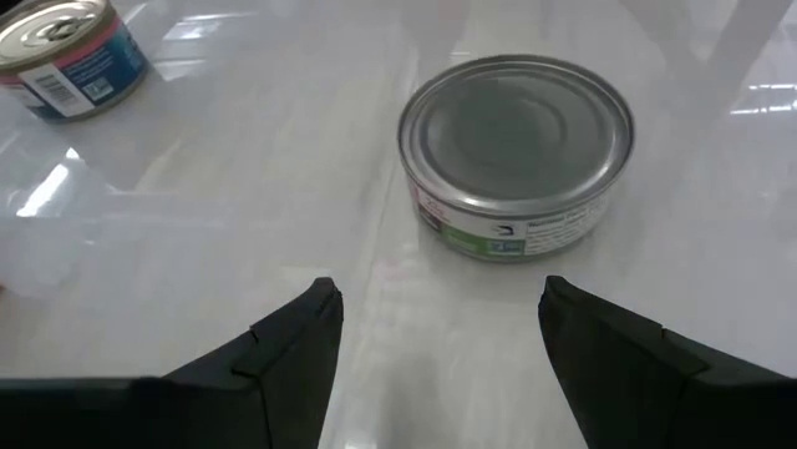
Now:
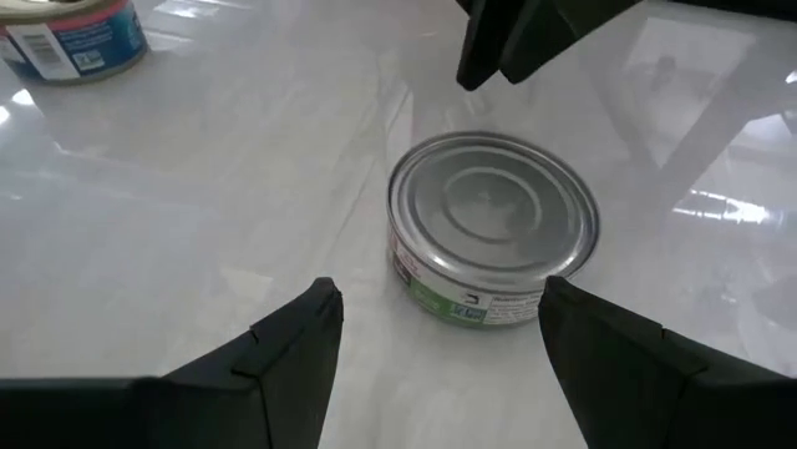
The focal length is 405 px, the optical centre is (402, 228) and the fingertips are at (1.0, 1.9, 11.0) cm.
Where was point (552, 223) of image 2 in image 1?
[580, 136]
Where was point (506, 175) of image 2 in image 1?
[520, 96]
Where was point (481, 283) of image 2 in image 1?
[511, 211]
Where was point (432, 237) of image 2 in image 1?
[453, 177]
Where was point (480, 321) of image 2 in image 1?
[520, 253]
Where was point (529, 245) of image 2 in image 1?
[557, 163]
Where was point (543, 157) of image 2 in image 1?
[559, 69]
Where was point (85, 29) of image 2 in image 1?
[86, 59]
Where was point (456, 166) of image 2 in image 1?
[464, 99]
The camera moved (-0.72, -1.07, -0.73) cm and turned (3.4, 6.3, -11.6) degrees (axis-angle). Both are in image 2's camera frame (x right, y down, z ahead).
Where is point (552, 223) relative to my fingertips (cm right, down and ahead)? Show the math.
Same point in image 1: (580, 136)
Lens distortion: small
Without the rotation = (580, 136) rotated by (-3.4, -6.3, 11.6) degrees = (540, 195)
Parallax in y = 195 - 223 = -28 px
Pixels from centre = 195 - 228 = -33 px
Depth = (focal length · move down - pixels from centre · move ahead) / parallax = (405 · (-1.07) - (-33) · (-0.73)) / (-28) = (-433.35 - 24.09) / (-28) = -457.44 / (-28) = 16.3 cm
Right of the camera = (x - centre x) · depth / focal length = (552 - 402) · 16.3 / 405 = 6.0 cm
Down from the camera = (y - centre y) · depth / focal length = (223 - 228) · 16.3 / 405 = -0.2 cm
Offset = (right, down, depth) - fingertips = (6.0, -0.2, 16.3) - (1.0, 1.9, 11.0) = (5.0, -2.1, 5.3) cm
If I closed now, would that point be between the fingertips? no
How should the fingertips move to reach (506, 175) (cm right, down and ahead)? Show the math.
Same point in image 1: (520, 96)
Lens distortion: small
Without the rotation = (520, 96) rotated by (-3.4, -6.3, 11.6) degrees = (492, 146)
Parallax in y = 146 - 175 = -29 px
Pixels from centre = 146 - 228 = -82 px
Depth = (focal length · move down - pixels from centre · move ahead) / parallax = (405 · (-1.07) - (-82) · (-0.73)) / (-29) = (-433.35 - 59.86) / (-29) = -493.21 / (-29) = 17.0 cm
Right of the camera = (x - centre x) · depth / focal length = (506 - 402) · 17.0 / 405 = 4.4 cm
Down from the camera = (y - centre y) · depth / focal length = (175 - 228) · 17.0 / 405 = -2.2 cm
Offset = (right, down, depth) - fingertips = (4.4, -2.2, 17.0) - (1.0, 1.9, 11.0) = (3.4, -4.1, 6.0) cm
If I closed now, would that point be between the fingertips? no
